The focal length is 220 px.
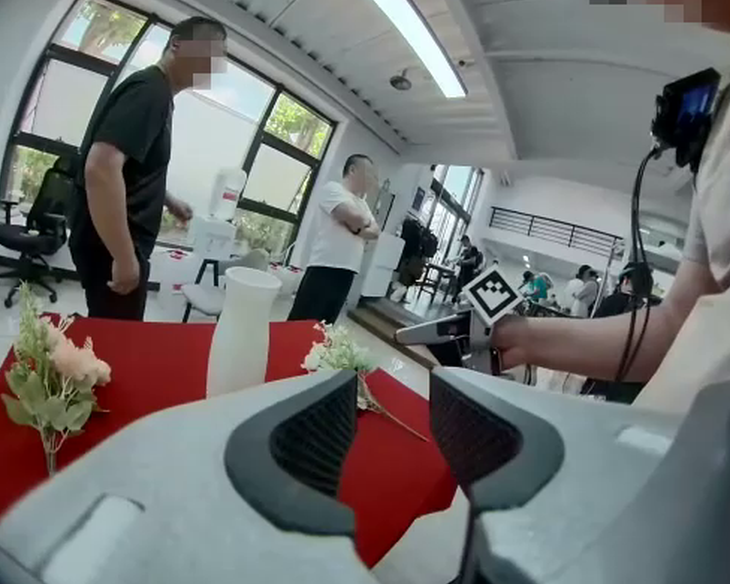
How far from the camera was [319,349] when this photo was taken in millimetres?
516

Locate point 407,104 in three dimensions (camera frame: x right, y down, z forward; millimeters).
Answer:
(469, -2312, 2191)

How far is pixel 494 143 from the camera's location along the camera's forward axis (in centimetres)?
225.1

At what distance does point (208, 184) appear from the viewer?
2191 millimetres

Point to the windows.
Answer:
(259, 172)

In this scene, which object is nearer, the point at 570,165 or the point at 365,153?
the point at 570,165

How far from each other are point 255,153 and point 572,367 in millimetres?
3089

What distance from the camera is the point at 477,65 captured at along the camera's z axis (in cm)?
105.3

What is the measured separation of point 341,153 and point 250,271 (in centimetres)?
298.3

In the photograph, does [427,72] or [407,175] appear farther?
[407,175]

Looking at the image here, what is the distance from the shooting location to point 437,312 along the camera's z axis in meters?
3.89

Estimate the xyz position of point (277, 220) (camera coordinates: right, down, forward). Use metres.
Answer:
(-1.231, -0.953, 2.986)

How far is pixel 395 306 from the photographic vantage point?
3589 mm

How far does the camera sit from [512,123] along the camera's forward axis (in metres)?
1.64

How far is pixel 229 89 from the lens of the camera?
1784 mm

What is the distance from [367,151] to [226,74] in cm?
209.4

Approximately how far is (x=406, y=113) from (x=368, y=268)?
224.8cm
